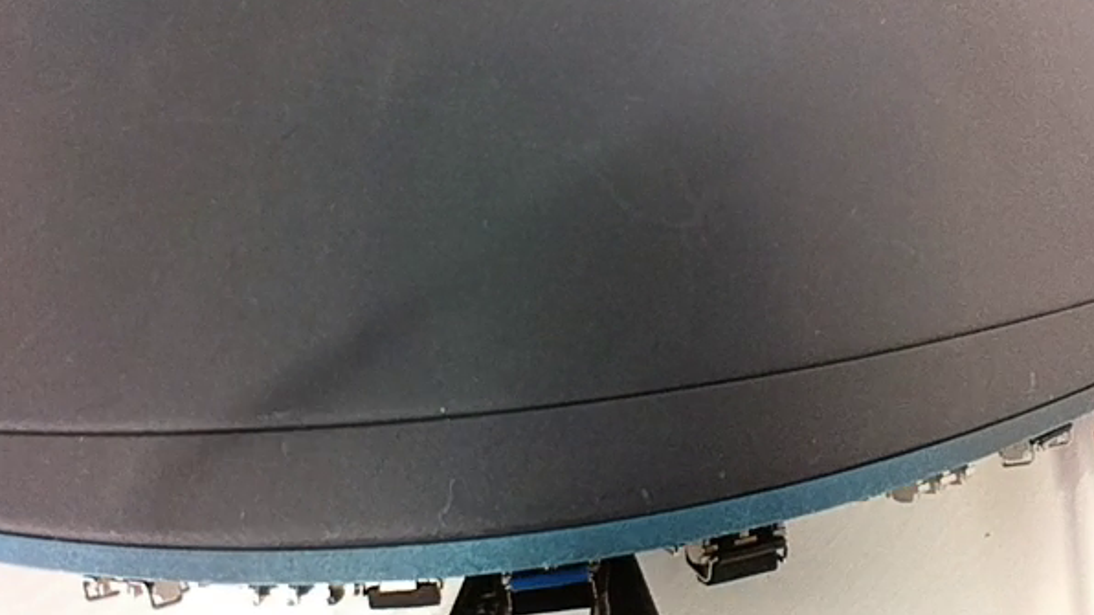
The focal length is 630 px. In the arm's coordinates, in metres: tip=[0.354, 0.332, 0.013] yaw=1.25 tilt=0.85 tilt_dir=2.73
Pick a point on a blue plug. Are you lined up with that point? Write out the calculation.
Blue plug: at (547, 581)
Where the gripper would land if it went straight down: (548, 574)
Error right in the picture ≈ -0.001 m
Error up in the picture ≈ 0.001 m
Picture right, in the arm's axes = (cos(yaw), sin(yaw)) = (cos(1.25), sin(1.25)) = (0.315, 0.949)
Picture up, in the arm's axes = (-sin(yaw), cos(yaw)) = (-0.949, 0.315)
Move = error right × picture right + error up × picture up = -0.001 × (0.315, 0.949) + 0.001 × (-0.949, 0.315) = (-0.001, -0.001) m
Goal = tip + move = (0.354, 0.332) + (-0.001, -0.001) = (0.353, 0.331) m
Distance to move = √((-0.001)² + (-0.001)²) = 0.001 m
Lined up (within 0.02 m)? 0.001 < 0.02, so yes
